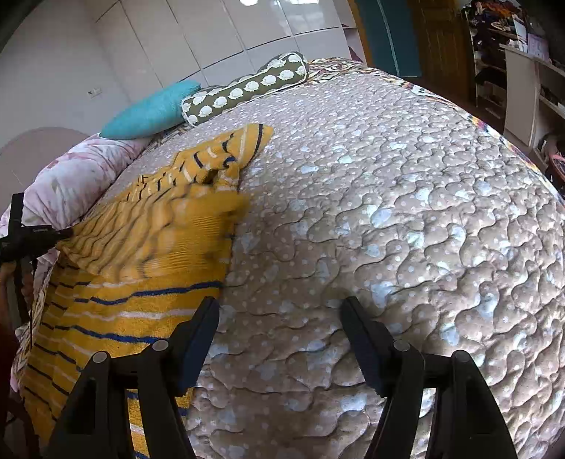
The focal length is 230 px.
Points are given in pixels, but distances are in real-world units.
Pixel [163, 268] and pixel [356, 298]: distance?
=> 14.7 cm
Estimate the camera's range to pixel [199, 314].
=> 9.4 cm
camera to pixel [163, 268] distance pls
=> 16.5 cm
